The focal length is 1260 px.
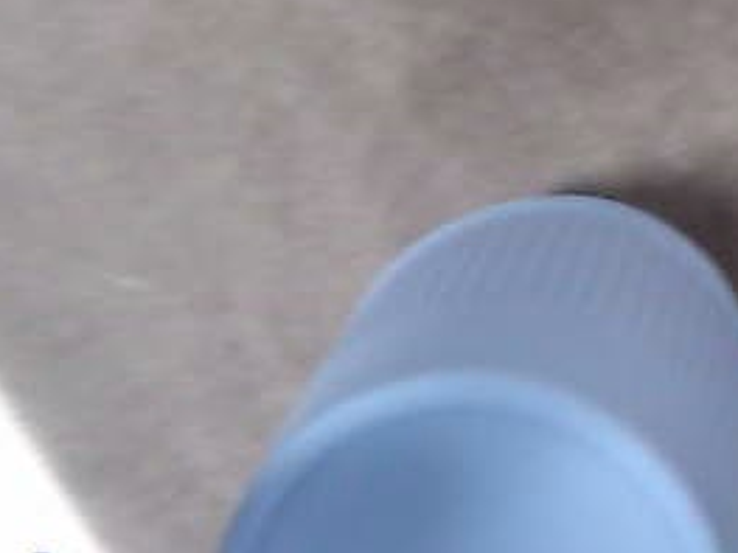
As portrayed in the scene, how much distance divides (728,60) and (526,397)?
6.13 inches

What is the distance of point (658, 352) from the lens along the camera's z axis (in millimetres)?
157

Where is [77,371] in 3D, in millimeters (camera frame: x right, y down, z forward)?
(-66, 22, 300)

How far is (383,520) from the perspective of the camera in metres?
0.137

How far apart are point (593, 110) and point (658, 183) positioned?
21mm

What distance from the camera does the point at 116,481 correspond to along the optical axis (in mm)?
301

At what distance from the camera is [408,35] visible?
275 mm

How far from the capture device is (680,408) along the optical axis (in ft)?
0.473

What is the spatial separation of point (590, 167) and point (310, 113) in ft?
0.206

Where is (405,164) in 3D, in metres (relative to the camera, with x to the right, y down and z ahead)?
(0.008, -0.025, 0.278)

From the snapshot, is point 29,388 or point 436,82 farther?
point 29,388

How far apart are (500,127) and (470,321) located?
12.7cm

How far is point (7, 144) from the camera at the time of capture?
0.982 ft

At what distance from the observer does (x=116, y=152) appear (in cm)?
29.3

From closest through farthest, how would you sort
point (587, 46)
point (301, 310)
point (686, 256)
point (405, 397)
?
point (405, 397)
point (686, 256)
point (587, 46)
point (301, 310)

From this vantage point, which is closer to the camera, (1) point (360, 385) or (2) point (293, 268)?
(1) point (360, 385)

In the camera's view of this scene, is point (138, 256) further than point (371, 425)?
Yes

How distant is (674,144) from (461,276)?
3.96 inches

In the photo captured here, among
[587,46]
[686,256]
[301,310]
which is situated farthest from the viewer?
[301,310]

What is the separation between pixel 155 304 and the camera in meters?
0.295

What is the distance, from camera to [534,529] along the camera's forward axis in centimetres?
13.2

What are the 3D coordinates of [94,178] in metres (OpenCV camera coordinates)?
(-0.061, -0.022, 0.295)
